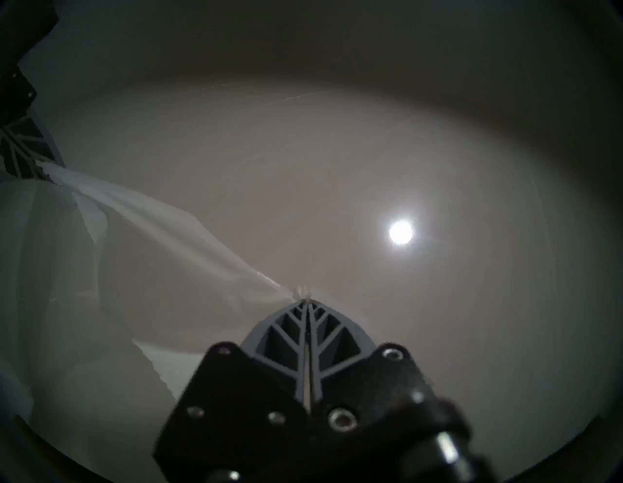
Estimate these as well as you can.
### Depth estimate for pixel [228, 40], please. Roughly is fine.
Looks like 36 inches.

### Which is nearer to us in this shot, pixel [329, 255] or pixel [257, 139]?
Pixel [329, 255], I think.

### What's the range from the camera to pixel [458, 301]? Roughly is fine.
Roughly 7 inches from the viewpoint.

